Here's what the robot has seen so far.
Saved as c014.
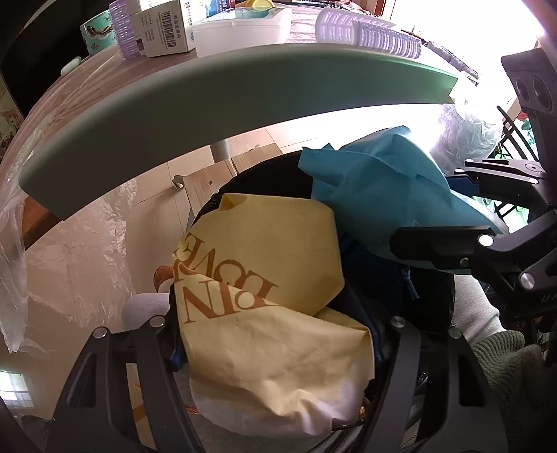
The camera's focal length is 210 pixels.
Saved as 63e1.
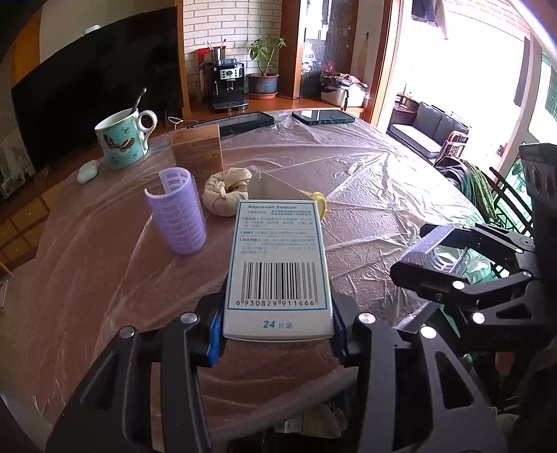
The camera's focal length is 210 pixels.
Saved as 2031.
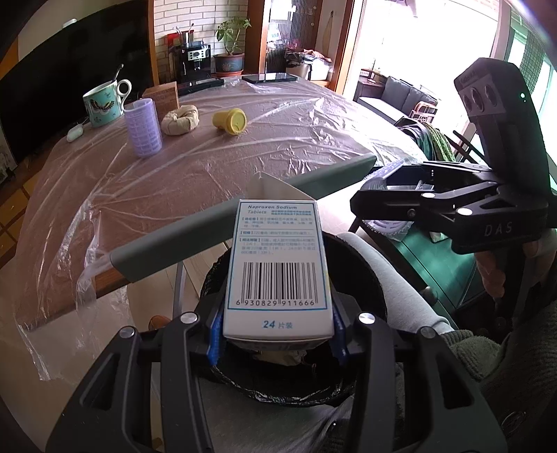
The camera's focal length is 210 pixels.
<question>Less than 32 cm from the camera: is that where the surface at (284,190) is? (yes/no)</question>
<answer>Yes.</answer>
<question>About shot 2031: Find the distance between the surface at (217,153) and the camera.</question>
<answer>23.5 cm.</answer>
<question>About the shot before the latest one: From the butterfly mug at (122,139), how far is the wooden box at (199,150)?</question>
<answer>15.9 cm.</answer>
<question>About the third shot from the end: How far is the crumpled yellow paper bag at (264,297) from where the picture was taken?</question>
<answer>7.8 cm.</answer>
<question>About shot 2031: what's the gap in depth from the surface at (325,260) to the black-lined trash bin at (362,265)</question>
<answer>18.1 cm.</answer>
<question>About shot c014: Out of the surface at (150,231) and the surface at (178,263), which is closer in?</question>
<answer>The surface at (178,263).</answer>
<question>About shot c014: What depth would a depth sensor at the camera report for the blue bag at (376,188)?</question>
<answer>8.6 cm.</answer>
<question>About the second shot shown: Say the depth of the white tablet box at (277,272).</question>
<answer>9.3 cm.</answer>
